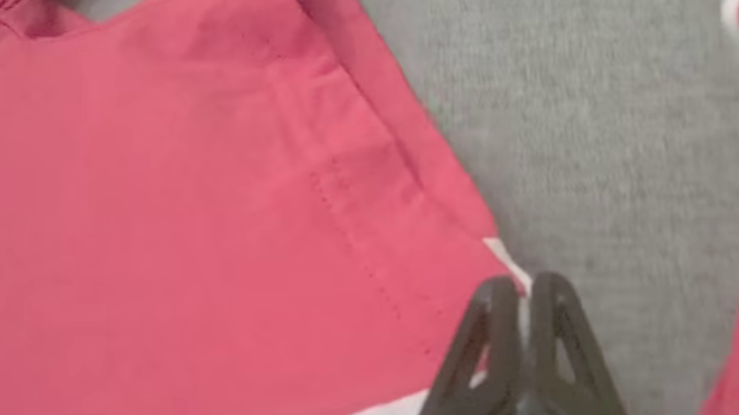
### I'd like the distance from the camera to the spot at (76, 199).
19.7 centimeters

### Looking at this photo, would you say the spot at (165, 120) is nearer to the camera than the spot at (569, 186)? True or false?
False

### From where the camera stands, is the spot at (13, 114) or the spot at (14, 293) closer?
The spot at (14, 293)

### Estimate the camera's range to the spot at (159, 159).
19.2 centimeters

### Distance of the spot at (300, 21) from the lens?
19.4 centimeters

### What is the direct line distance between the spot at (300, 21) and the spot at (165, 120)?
4.4 centimeters

